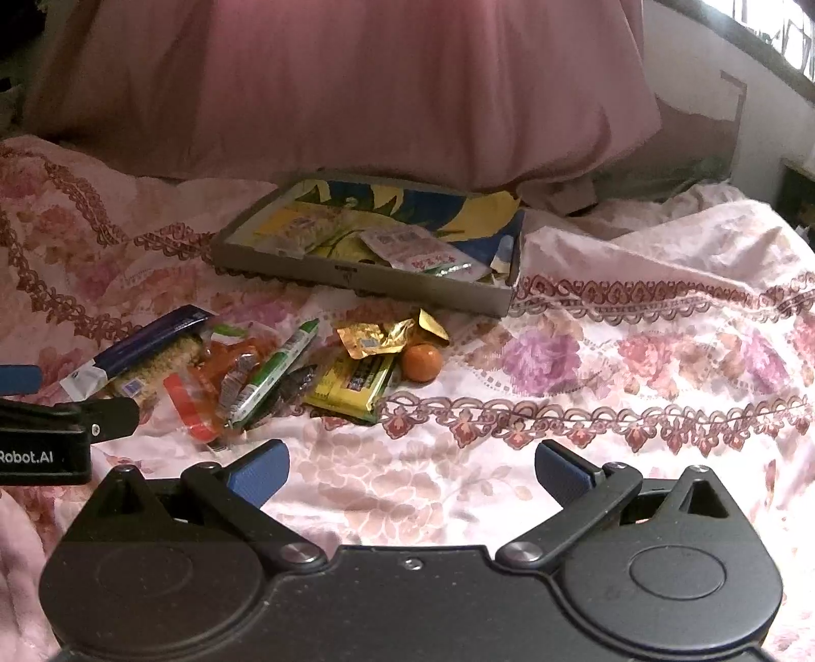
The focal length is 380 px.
Estimate, in the real 3D scene, the distance from the dark blue packet at <148, 338> to the green stick at <277, 364>.
[A] 7.5 centimeters [B] 24.9 centimeters [C] 13.7 centimeters
C
Distance of the orange packet at <214, 380> relative to the small orange at <422, 361>?
[A] 98.0 centimeters [B] 17.3 centimeters [C] 55.0 centimeters [D] 30.8 centimeters
B
Which is closest to the camera between the yellow bar at <356, 382> and the shallow cardboard box at <367, 283>?
[A] the yellow bar [B] the shallow cardboard box
A
